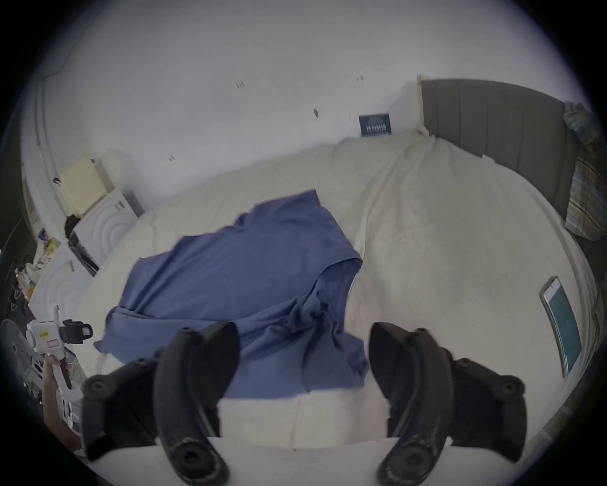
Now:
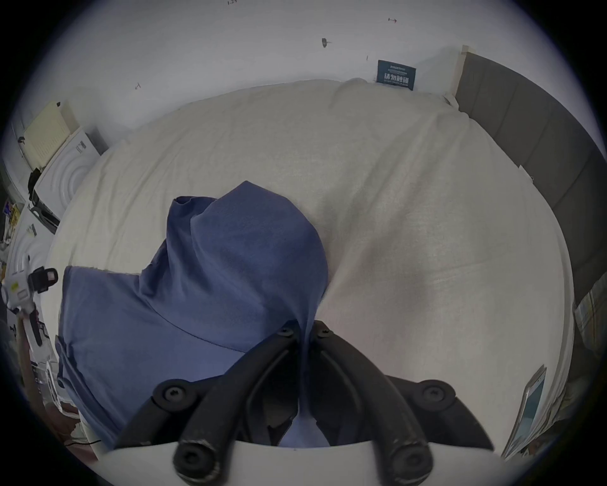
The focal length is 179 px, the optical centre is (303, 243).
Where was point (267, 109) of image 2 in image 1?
[289, 174]
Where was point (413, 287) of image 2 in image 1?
[393, 239]
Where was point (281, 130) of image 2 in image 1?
[303, 186]
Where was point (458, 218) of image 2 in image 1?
[418, 204]
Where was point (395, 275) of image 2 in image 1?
[380, 236]
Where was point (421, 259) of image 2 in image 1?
[395, 227]
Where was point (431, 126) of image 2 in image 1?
[400, 157]
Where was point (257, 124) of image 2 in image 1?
[286, 185]
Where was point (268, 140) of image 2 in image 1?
[296, 193]
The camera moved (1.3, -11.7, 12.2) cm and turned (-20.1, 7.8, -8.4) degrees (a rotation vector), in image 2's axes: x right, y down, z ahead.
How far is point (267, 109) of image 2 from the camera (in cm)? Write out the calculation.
In image 1: (289, 174)
Lens distortion: too large to triangulate
Depth ≈ 34.1 cm
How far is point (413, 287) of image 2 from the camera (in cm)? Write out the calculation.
In image 1: (393, 239)
Lens distortion: too large to triangulate
Depth ≈ 13.6 cm
